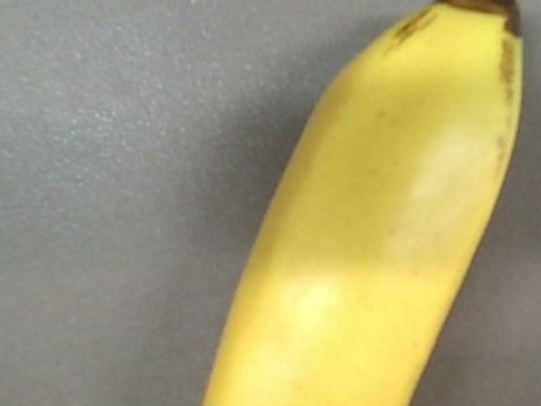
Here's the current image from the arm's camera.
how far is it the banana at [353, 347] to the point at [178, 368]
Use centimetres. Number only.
5.9
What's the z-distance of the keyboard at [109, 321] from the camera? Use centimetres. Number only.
no keyboard in this image
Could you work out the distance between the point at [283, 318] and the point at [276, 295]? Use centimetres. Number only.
0.4
